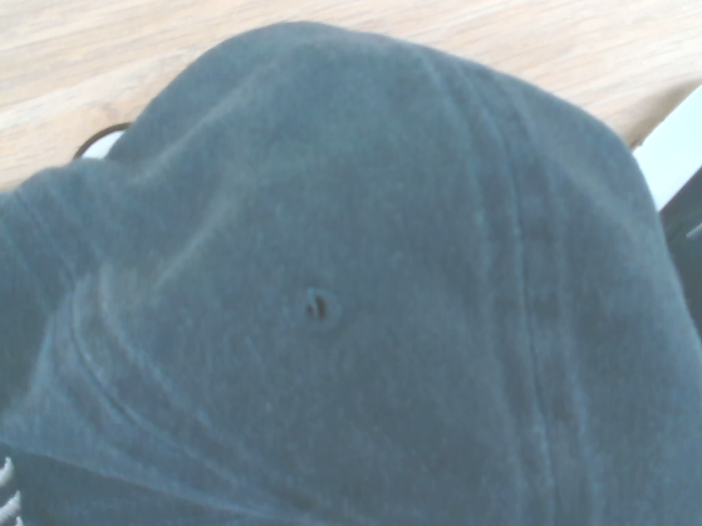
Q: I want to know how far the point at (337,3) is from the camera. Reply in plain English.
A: 18.2 cm or so.
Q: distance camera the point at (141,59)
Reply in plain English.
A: It's roughly 18.1 cm from the lens.
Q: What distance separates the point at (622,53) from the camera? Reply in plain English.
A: 18.3 cm or so.
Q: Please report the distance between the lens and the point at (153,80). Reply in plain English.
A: 18.1 cm or so.
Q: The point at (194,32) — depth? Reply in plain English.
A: 18.2 cm or so.
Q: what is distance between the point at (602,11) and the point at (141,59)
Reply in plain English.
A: It's about 11.0 cm.
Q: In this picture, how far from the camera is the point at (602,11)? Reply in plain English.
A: The depth is 18.3 cm.
